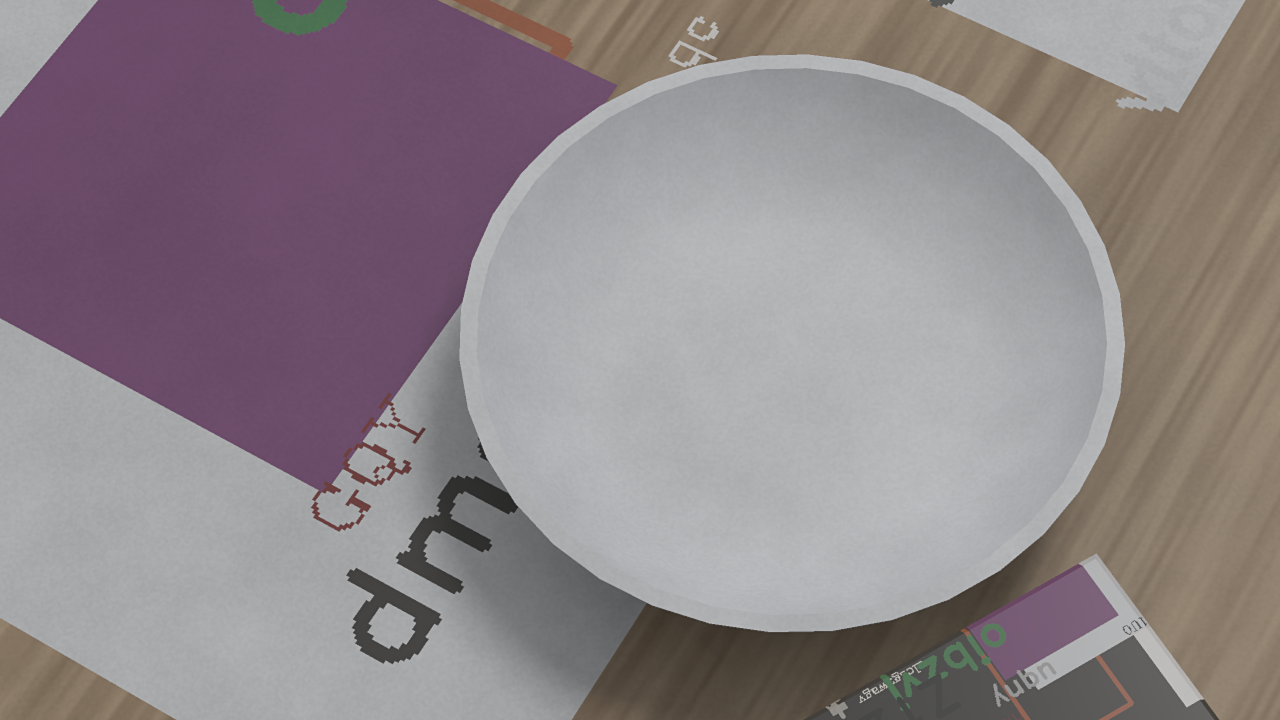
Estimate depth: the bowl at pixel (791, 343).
49cm
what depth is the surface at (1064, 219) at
48cm
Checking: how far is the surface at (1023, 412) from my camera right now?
47cm
